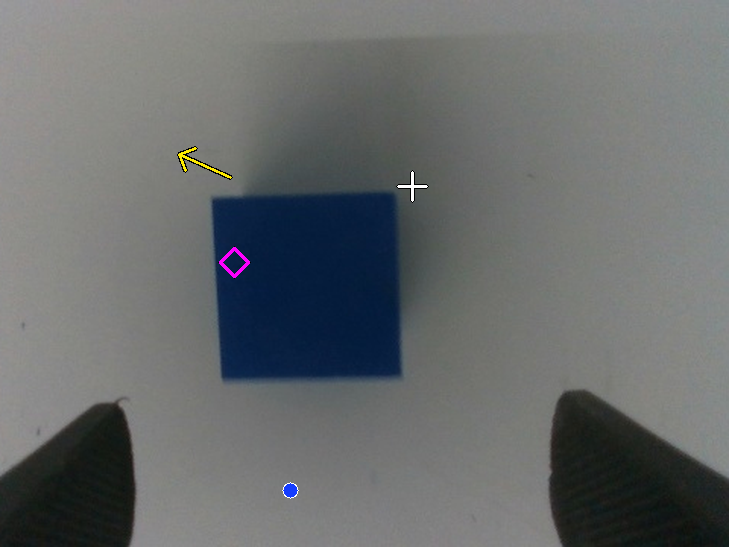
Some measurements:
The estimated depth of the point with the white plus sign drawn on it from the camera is 0.23 meters.
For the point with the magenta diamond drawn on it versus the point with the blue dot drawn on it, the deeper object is the point with the blue dot drawn on it.
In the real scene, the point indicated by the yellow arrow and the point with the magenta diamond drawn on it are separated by 0.06 meters, point to point.
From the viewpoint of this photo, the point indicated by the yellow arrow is 0.23 meters away.
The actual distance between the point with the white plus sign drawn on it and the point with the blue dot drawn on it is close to 0.11 meters.
